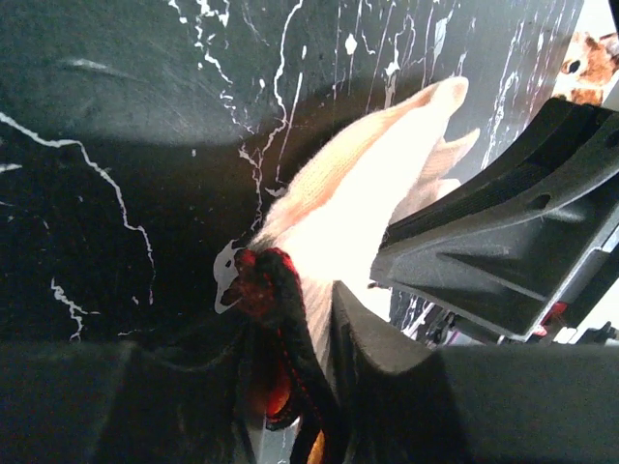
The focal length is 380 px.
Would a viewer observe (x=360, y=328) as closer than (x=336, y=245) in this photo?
Yes

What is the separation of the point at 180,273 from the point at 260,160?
0.043 meters

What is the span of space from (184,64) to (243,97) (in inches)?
0.82

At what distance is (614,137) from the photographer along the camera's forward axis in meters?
0.142

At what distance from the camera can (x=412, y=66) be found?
0.589 feet

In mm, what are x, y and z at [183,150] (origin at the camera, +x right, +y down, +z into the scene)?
(-31, -22, 99)

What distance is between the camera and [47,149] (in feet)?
0.245

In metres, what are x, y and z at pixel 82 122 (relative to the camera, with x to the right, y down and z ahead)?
(-0.046, -0.024, 0.078)

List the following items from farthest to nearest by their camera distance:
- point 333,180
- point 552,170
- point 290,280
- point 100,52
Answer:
point 552,170
point 333,180
point 290,280
point 100,52

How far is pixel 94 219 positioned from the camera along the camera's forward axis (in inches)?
3.44

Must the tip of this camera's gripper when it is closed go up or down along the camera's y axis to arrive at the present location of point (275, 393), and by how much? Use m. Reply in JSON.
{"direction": "down", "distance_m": 0.032}

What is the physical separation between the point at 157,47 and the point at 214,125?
24 mm

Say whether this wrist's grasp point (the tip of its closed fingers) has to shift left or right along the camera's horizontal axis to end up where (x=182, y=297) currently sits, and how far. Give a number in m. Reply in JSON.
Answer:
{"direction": "left", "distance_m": 0.037}

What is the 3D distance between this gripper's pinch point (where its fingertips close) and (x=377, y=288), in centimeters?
7.2

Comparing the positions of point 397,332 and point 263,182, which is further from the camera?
point 263,182

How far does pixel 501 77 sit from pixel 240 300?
29.7 centimetres

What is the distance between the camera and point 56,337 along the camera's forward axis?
0.297 ft

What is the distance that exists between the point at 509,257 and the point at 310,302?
10.3 cm

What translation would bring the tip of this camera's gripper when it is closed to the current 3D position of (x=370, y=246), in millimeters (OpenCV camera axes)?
(31, -13, 20)

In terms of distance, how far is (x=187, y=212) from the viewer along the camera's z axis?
0.107m

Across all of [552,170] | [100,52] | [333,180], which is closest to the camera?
[100,52]

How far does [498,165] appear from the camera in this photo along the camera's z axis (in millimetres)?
186

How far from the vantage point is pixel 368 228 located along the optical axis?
0.161m

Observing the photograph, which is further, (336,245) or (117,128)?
(336,245)

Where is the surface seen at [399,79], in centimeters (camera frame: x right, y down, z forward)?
(4.5, -7.2, 17.4)

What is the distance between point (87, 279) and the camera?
9.1 centimetres

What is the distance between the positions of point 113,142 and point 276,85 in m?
0.053
